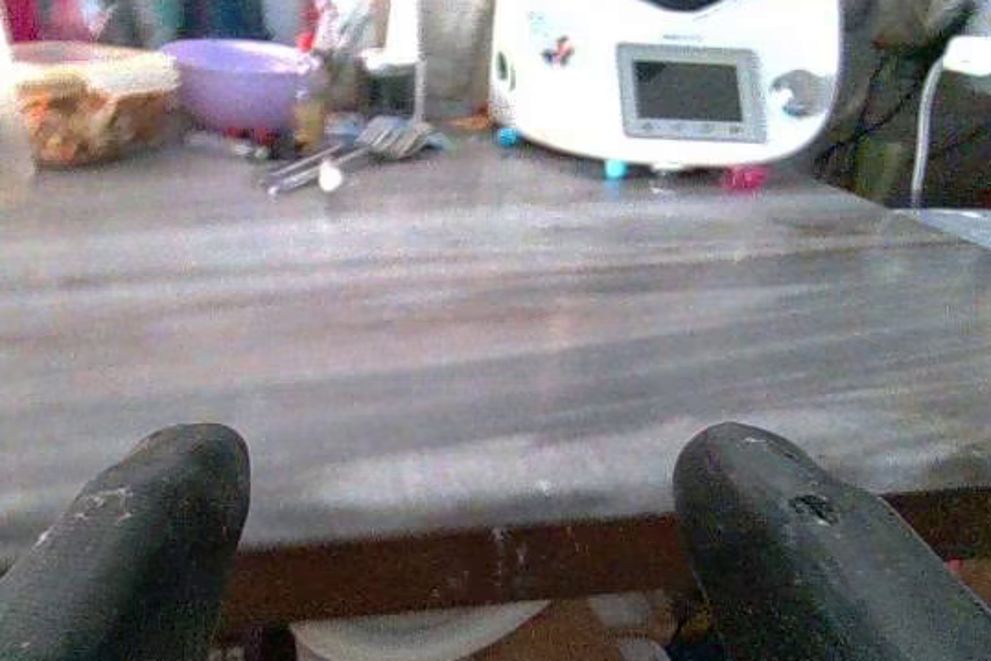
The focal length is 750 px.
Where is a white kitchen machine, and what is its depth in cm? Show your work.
Position in the image: (664, 74)
Edges: (490, 78), (837, 78)
Size in pixels = 837 − 490 = 347 px
Physical size ≈ 28.6 cm
Distance from the camera = focal length × physical size ÷ size in pixels = 750 × 28.6 ÷ 347 = 61.8 cm
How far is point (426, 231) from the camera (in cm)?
45.8
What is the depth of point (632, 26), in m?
0.600
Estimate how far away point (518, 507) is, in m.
0.244
